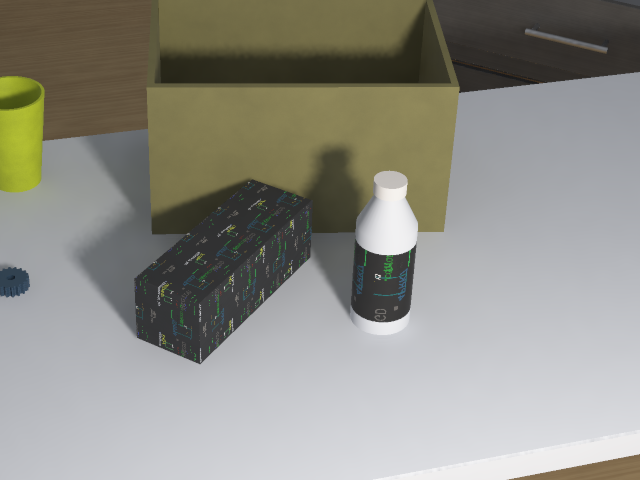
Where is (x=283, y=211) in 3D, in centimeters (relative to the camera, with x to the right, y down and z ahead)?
(-3.5, -2.7, 135.8)

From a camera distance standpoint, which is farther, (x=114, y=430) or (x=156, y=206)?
(x=156, y=206)

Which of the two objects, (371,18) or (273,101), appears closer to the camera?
(273,101)

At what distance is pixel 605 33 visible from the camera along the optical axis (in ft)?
7.41

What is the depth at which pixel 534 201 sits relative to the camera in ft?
4.98

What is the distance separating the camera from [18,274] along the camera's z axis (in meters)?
1.36

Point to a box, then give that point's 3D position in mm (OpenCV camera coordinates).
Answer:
[223,270], at (-87, 28, 1276)

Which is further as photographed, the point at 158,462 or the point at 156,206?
the point at 156,206

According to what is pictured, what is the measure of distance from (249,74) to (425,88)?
26.8cm

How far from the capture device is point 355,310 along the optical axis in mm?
1321

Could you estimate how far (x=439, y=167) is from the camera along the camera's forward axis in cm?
141.7

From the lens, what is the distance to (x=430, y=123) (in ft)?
4.55

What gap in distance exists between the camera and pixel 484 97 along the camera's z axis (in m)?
1.70

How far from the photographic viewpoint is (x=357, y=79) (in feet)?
5.16

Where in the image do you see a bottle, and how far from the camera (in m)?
[384, 258], 1.270 m

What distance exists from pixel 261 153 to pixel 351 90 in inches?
4.36

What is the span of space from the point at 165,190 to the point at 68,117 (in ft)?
5.46

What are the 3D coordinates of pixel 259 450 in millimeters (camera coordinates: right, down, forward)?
(-51, 177, 1188)

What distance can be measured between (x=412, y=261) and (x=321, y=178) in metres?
0.17
